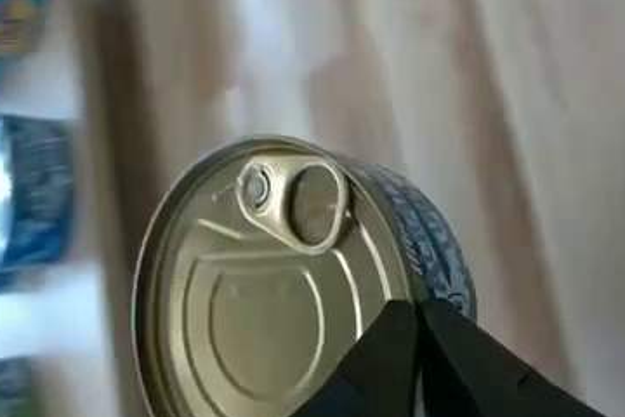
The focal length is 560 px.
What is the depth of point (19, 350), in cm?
35.1
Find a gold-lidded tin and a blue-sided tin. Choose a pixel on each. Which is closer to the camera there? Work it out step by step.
Gold-lidded tin: pixel (297, 237), depth ≈ 12.1 cm
Blue-sided tin: pixel (14, 146), depth ≈ 26.9 cm
Depths: 12.1 < 26.9
Closer: gold-lidded tin
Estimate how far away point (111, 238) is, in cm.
28.3
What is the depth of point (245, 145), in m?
0.128
